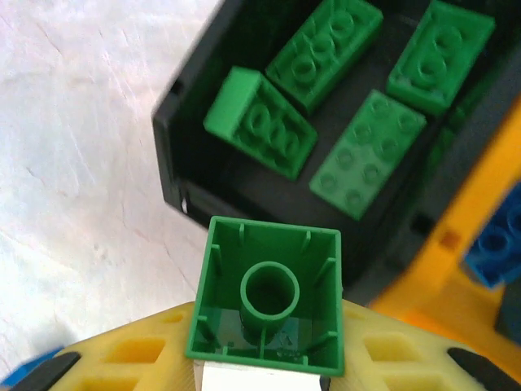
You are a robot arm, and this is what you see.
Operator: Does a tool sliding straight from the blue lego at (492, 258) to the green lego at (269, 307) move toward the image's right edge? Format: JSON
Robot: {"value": "no"}
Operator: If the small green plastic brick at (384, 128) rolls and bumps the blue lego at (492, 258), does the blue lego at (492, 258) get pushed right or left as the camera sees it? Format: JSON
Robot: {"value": "right"}
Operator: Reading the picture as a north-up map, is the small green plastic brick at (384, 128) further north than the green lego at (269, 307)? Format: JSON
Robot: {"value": "yes"}
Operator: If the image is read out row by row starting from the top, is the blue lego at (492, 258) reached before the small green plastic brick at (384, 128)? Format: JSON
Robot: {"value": "no"}
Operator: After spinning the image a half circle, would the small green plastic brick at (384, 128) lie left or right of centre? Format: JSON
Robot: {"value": "left"}
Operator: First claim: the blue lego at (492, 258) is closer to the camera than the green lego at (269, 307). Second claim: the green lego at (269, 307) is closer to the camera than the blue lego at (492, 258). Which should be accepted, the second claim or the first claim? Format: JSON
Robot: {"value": "the second claim"}
